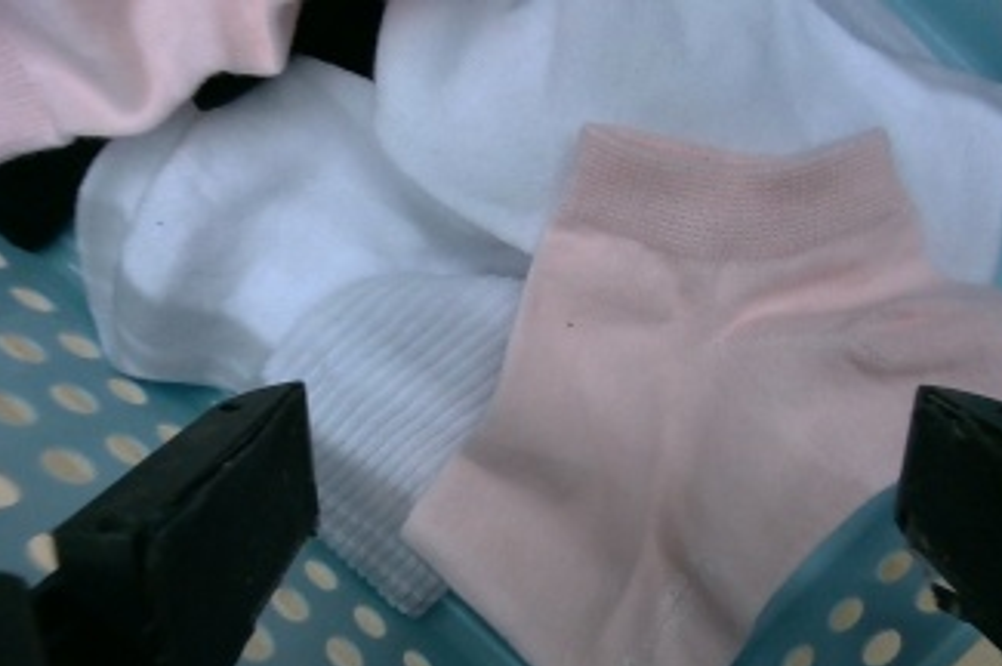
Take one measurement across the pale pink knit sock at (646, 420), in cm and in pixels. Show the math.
True size: about 13.1 cm
Edge pixels: (471, 604), (891, 165)
Apparent size = sqrt((891 - 471)^2 + (604 - 165)^2) = 608 px
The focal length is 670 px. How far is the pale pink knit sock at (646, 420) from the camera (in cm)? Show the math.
Depth = focal length * true size / apparent size = 670 * 13.1 / 608 = 14.4 cm
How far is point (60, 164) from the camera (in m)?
0.161
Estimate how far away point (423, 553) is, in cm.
14.8
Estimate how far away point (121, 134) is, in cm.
14.5
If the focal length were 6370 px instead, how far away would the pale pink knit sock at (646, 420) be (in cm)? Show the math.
Depth = focal length * true size / apparent size = 6370 * 13.1 / 608 = 137.2 cm
